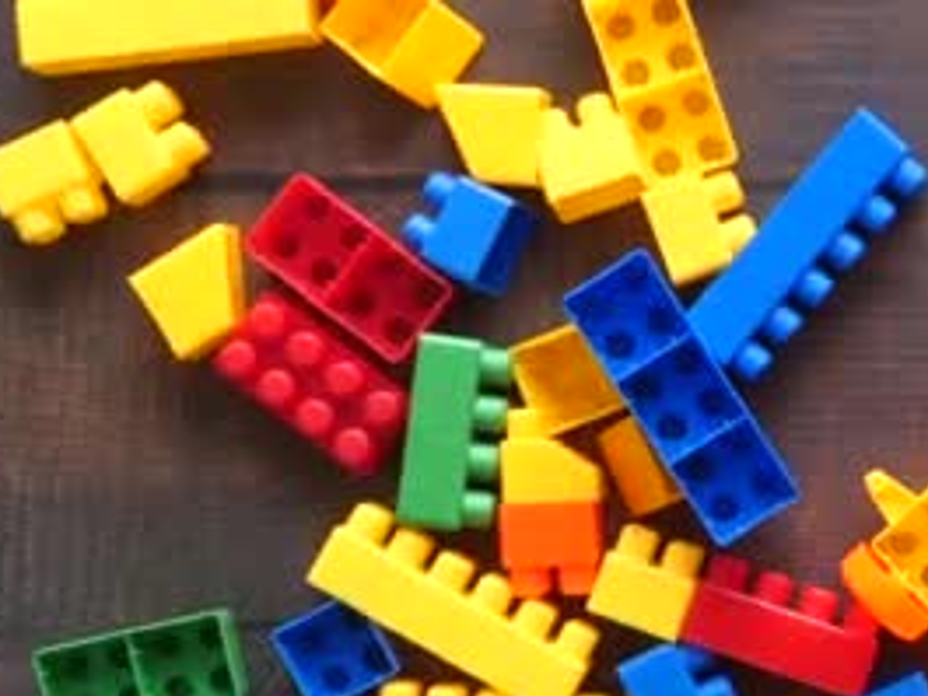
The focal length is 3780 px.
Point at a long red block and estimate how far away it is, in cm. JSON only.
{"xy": [782, 627], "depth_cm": 119.4}
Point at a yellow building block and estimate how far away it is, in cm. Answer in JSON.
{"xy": [453, 610], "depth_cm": 119.3}
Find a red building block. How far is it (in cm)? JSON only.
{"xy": [348, 267], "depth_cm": 119.3}
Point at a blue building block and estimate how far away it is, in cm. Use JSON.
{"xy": [807, 243], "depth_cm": 118.6}
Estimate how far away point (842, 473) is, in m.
1.210
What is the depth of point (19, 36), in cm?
120.3
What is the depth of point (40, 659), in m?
1.203
